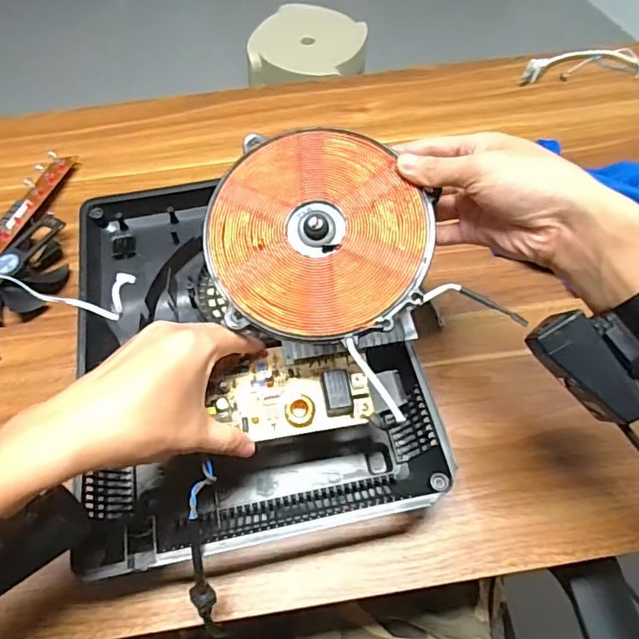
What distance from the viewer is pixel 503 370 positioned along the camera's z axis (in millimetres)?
475

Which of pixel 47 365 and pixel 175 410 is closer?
pixel 175 410

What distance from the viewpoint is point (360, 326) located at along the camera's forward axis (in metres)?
0.347

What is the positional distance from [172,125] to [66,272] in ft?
0.780

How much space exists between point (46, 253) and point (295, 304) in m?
0.339

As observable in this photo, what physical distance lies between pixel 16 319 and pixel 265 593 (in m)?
0.352

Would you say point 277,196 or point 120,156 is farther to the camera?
point 120,156

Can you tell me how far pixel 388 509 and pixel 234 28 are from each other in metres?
2.306

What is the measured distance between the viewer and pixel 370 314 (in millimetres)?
349

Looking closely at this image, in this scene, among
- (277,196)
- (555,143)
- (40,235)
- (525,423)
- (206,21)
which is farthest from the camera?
(206,21)

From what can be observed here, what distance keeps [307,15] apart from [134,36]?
1271mm

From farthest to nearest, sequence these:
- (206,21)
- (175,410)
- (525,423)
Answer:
(206,21) → (525,423) → (175,410)

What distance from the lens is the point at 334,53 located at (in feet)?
3.868

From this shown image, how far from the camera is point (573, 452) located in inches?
17.76

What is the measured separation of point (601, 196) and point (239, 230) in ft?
0.745

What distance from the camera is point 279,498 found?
0.404m

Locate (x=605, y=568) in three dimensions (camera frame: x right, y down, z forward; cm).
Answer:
(24.8, 21.6, 47.1)

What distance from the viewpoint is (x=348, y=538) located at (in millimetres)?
417

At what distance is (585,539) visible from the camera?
1.360ft

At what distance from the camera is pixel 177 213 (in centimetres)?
51.9

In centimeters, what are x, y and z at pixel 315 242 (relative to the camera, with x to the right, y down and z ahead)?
(-0.3, -5.4, 36.4)

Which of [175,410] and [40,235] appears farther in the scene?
[40,235]

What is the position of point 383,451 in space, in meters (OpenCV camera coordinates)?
(0.052, 0.107, 0.433)
